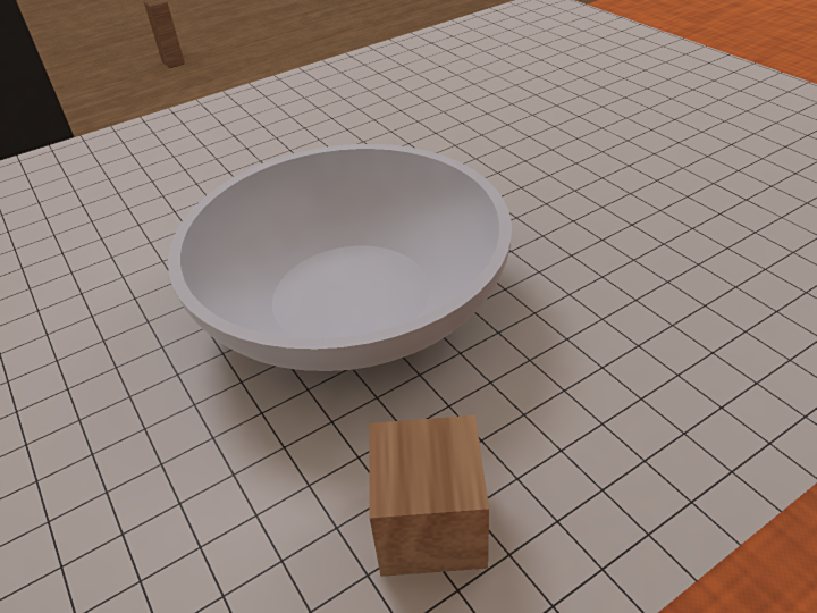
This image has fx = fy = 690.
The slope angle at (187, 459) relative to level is 0°.
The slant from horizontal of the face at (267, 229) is 42°.
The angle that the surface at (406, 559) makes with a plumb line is 0°.
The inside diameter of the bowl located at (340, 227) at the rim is 0.131 m.
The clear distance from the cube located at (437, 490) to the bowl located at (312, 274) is 0.029 m.
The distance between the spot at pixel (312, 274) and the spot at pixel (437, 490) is 0.151 m.
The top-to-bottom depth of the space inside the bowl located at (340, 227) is 0.036 m.
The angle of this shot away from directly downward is 48°.
